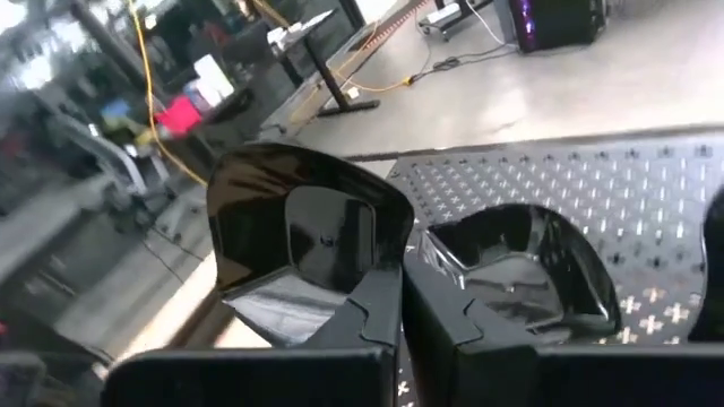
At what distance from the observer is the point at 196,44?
126.60 inches

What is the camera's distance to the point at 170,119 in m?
1.92

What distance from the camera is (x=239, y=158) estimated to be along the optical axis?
0.419 ft

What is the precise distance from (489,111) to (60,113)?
10.226ft

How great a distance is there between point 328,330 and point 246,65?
267.4 centimetres

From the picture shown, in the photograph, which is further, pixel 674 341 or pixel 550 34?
pixel 550 34

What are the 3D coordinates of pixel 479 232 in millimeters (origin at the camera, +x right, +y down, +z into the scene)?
(64, 16, 212)

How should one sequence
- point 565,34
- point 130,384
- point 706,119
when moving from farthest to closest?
point 565,34 → point 706,119 → point 130,384

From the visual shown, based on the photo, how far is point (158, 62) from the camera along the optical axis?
120.66 inches

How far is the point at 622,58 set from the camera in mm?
1964

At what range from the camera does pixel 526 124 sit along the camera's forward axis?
1931 mm

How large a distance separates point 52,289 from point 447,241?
12.104 ft

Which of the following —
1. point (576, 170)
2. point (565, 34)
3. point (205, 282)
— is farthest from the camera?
point (565, 34)

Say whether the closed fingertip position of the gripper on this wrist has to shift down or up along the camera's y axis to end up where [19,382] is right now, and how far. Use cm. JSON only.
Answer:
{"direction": "down", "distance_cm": 10.1}

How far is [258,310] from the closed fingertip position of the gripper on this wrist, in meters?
0.07

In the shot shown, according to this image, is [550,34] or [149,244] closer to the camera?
[550,34]

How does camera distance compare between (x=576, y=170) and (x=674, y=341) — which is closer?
(x=674, y=341)

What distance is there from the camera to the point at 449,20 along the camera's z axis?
10.874 feet

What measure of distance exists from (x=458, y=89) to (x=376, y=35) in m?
2.26

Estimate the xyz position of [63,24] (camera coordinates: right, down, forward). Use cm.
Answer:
(-227.2, -133.6, 269.3)

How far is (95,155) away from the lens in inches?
109.04

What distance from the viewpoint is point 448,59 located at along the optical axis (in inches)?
118.09

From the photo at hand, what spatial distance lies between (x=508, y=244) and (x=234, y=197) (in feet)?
0.48

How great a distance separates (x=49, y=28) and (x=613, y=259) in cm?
372.8

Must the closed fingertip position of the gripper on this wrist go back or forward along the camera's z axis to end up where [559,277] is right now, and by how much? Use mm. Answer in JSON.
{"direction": "forward", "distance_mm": 67}

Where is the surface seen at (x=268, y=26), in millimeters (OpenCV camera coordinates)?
(-749, -1321, 2707)

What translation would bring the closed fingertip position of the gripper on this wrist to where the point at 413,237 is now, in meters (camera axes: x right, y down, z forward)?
(0.021, 0.006, 0.154)
